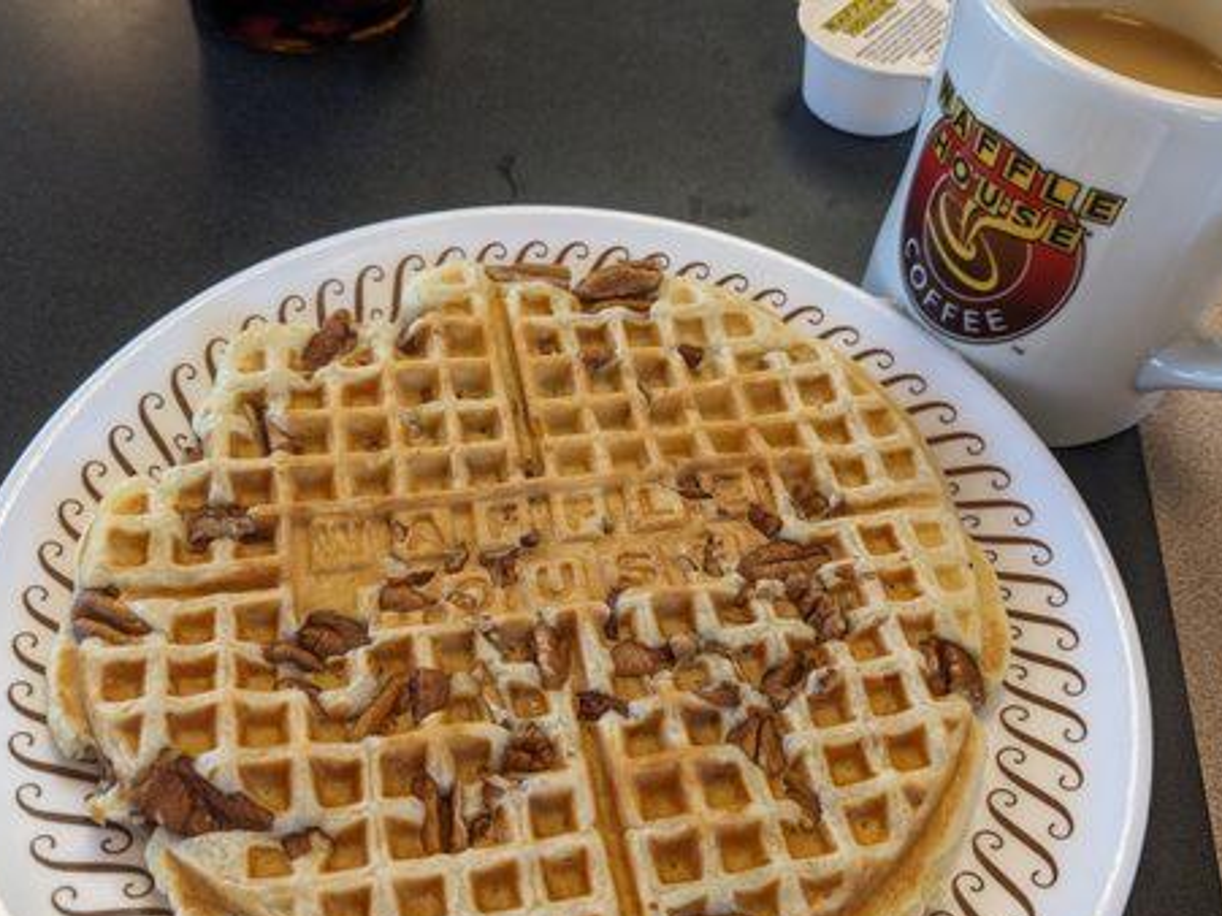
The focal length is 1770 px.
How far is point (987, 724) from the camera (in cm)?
36.0
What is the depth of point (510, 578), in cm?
36.2
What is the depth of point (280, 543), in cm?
36.2
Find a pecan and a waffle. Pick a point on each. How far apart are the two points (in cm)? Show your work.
Pecan: at (193, 800), depth ~ 32.5 cm
Waffle: at (537, 662), depth ~ 35.0 cm
Gap in the image plane ~ 6.6 cm
Depth gap = 35.0 - 32.5 = 2.5 cm
Straight-line distance = sqrt(gap in the image plane**2 + depth gap**2) = sqrt(6.6**2 + 2.5**2) = 7.1 cm
